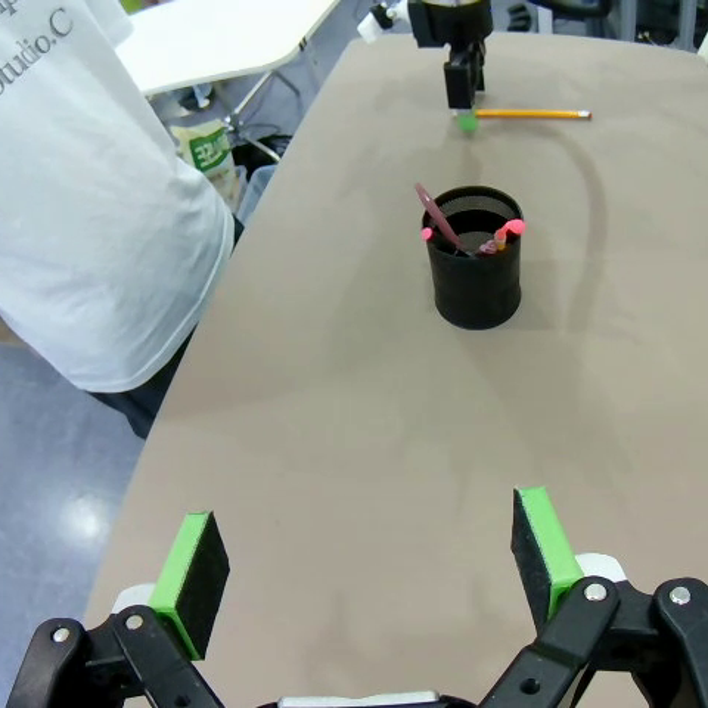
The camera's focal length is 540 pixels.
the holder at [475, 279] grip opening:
73 mm
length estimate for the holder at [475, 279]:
128 mm
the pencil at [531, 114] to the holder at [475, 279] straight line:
342 mm
